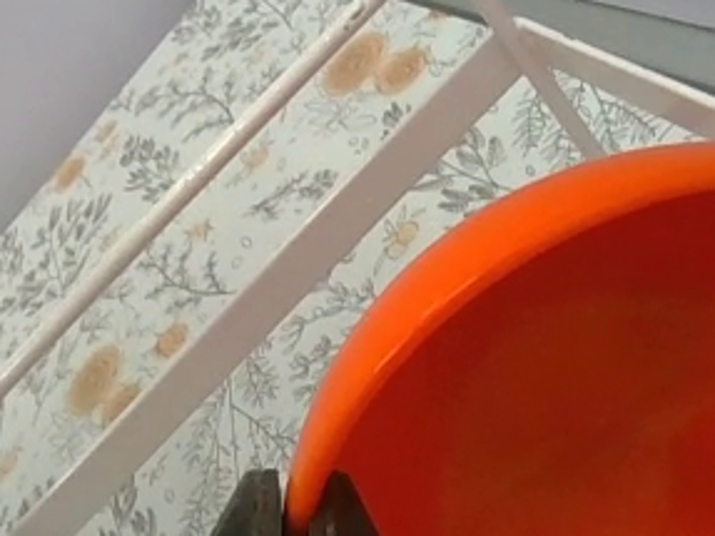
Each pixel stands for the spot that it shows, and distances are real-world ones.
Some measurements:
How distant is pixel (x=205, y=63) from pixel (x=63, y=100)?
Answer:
155 mm.
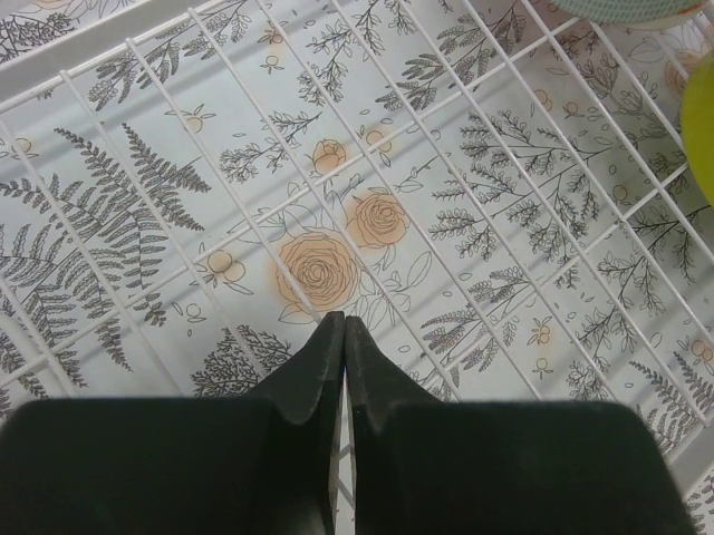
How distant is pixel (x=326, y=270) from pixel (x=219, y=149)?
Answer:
76 mm.
